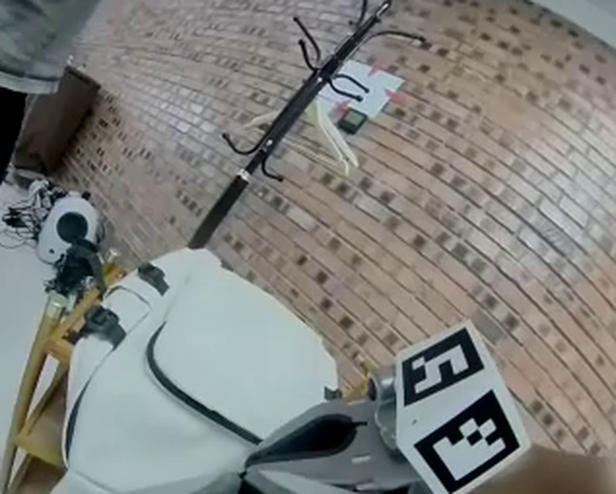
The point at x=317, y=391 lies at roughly 17.2 in from the camera.
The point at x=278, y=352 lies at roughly 16.8 in from the camera.
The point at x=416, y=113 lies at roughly 44.1 in from the camera.
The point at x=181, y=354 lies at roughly 12.3 in from the camera.
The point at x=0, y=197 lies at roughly 57.5 in from the camera.
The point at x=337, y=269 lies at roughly 41.8 in from the camera.
